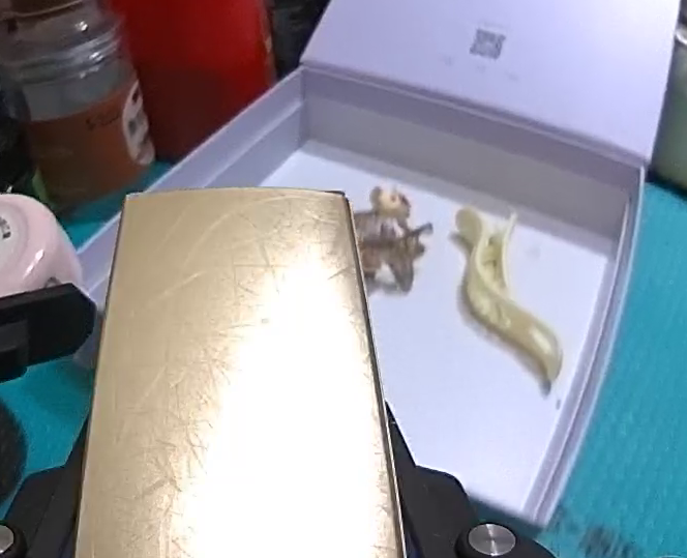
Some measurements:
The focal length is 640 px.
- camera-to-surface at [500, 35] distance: 0.36 metres.
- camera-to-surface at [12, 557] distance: 0.07 metres.
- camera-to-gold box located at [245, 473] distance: 0.09 metres.
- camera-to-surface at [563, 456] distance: 0.22 metres.
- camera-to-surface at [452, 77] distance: 0.36 metres.
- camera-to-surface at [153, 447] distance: 0.09 metres.
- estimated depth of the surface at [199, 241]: 0.11 metres.
